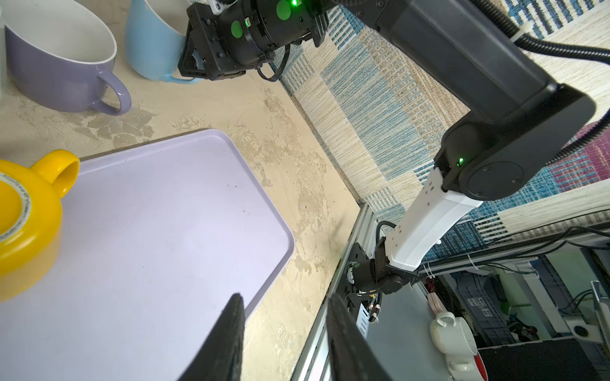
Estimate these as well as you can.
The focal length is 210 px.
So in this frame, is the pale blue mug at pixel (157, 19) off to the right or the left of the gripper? left
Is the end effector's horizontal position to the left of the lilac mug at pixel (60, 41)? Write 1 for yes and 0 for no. 0
